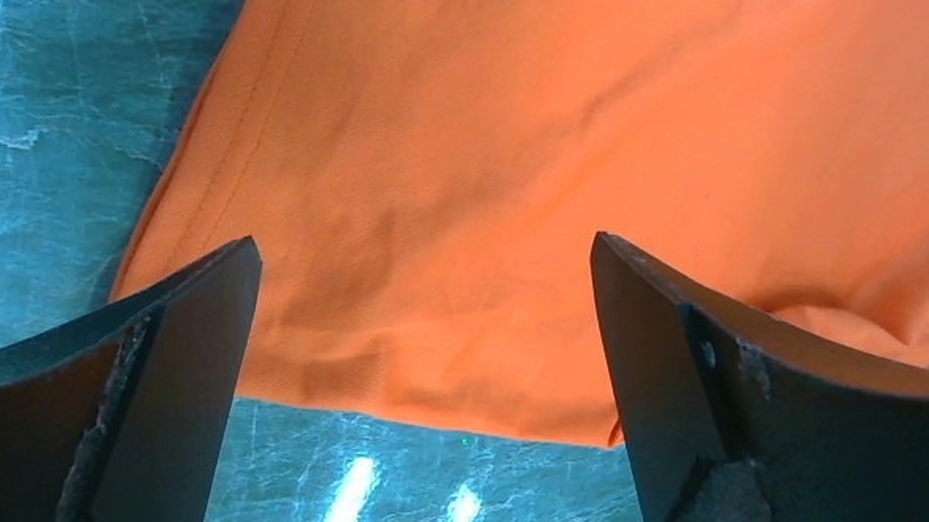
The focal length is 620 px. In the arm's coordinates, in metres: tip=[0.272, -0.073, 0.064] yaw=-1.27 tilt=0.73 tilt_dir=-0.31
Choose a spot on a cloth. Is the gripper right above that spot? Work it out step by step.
Cloth: at (542, 21)
Going straight down, the gripper lands at: (345, 187)
Offset right in the image ≈ 0.072 m
Offset up in the image ≈ 0.049 m
Image right, in the arm's axes = (cos(yaw), sin(yaw)) = (cos(-1.27), sin(-1.27)) = (0.296, -0.955)
Image up, in the arm's axes = (-sin(yaw), cos(yaw)) = (0.955, 0.296)
Move = offset right · image right + offset up · image up = 0.072 · (0.296, -0.955) + 0.049 · (0.955, 0.296) = (0.068, -0.054) m
Target = tip + move = (0.272, -0.073) + (0.068, -0.054) = (0.340, -0.127) m
Distance to move = √(0.068² + (-0.054)²) = 0.087 m
Lined up (within 0.02 m)? 0.087 ≥ 0.02, so no
